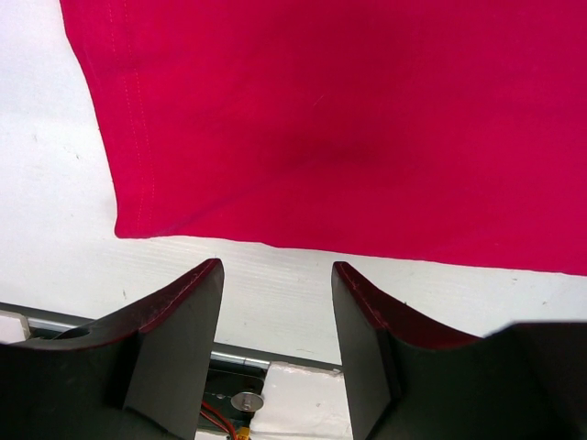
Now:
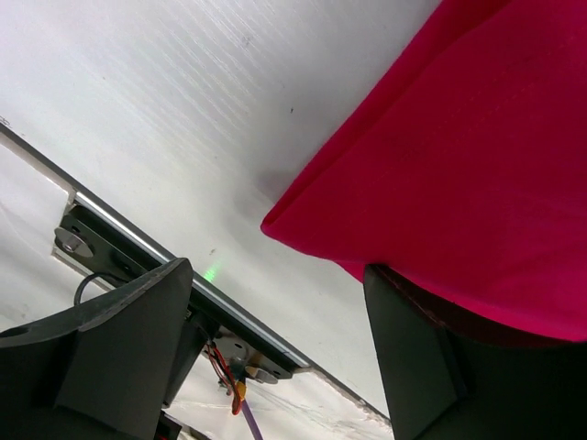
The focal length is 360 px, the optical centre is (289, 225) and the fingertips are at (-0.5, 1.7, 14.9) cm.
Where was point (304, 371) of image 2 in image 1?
[269, 368]
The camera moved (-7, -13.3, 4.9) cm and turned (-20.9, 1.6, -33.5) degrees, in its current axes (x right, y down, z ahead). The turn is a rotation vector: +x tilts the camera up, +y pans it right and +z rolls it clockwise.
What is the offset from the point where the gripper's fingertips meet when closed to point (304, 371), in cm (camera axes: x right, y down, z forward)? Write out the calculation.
Same point in image 1: (269, 368)
Lens distortion: small
Without the rotation = (269, 368) rotated by (20.9, -1.6, 33.5) degrees = (226, 202)
Disparity in y = 202 - 371 = -169 px
Pixels from centre = 202 - 225 = -23 px
Depth = (focal length * move down - pixels from centre * move ahead) / disparity = (360 * (-13.3) - (-23) * 4.9) / (-169) = (-4788 - (-112.7)) / (-169) = -4675.3 / (-169) = 27.7 cm
Right of the camera = (x - centre x) * depth / focal length = (304 - 289) * 27.7 / 360 = 1.2 cm
Down from the camera = (y - centre y) * depth / focal length = (371 - 225) * 27.7 / 360 = 11.2 cm
Offset = (right, down, depth) - fingertips = (1.2, 11.2, 27.7) - (-0.5, 1.7, 14.9) = (1.7, 9.5, 12.8) cm
Would the fingertips close on that exact spot? no
